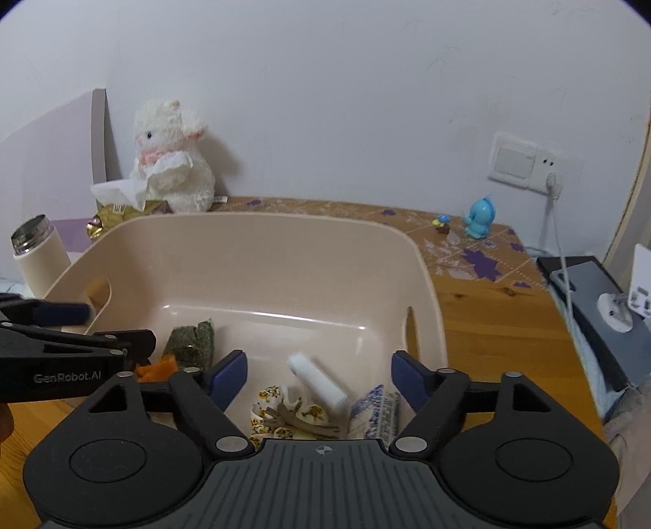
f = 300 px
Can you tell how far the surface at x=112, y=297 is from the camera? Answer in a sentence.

The depth of the surface at x=112, y=297 is 10.0 inches.

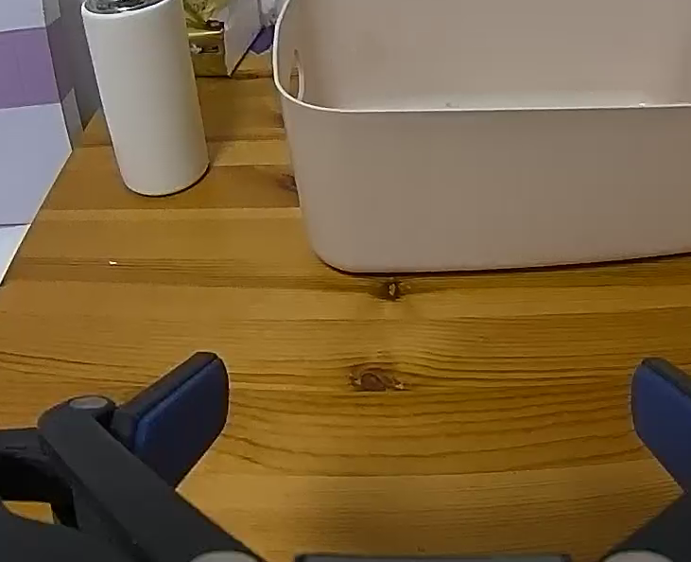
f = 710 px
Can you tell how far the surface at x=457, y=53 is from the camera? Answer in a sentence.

The depth of the surface at x=457, y=53 is 19.2 inches.

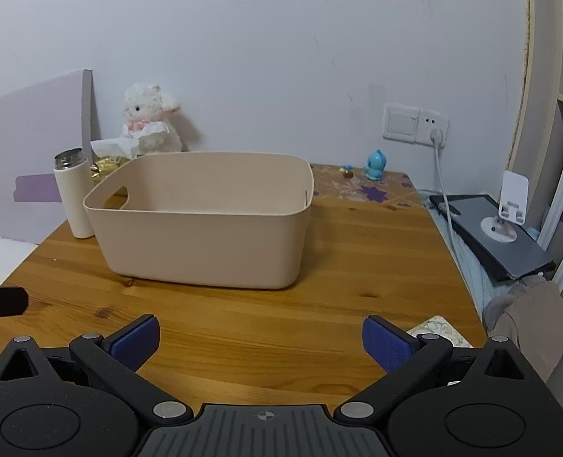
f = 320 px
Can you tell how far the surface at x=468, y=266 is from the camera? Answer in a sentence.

The depth of the surface at x=468, y=266 is 21.7 inches.

